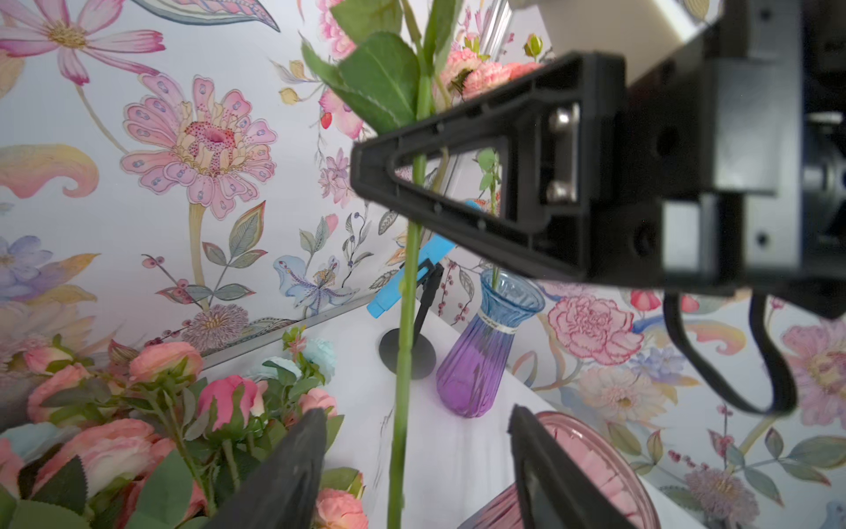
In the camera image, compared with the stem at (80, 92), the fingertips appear lower.
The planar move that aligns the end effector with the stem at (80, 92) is 28 cm left and 9 cm up.
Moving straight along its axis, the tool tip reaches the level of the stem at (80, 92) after 22 cm.
